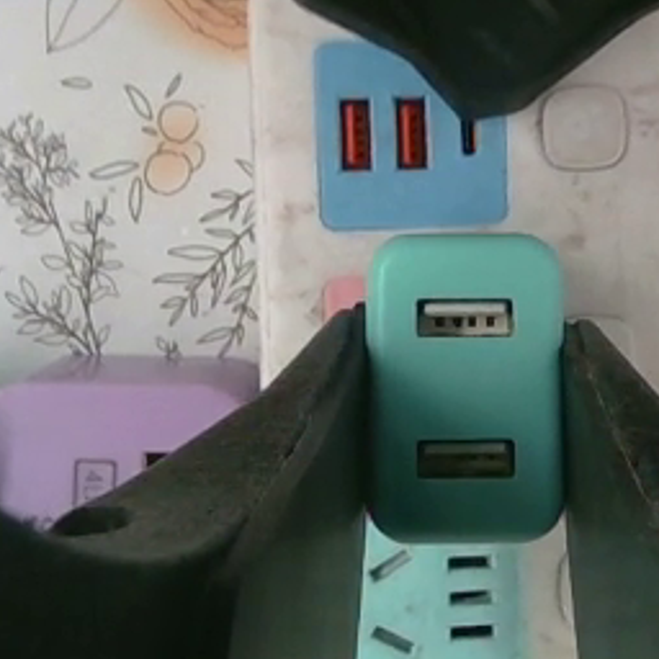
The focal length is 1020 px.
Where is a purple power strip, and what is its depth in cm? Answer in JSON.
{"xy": [68, 433], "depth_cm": 17.5}
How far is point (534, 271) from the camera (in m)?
0.132
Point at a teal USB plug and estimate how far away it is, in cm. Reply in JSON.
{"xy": [462, 305], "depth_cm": 13.2}
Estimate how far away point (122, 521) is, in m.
0.075
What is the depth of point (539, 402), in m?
0.132
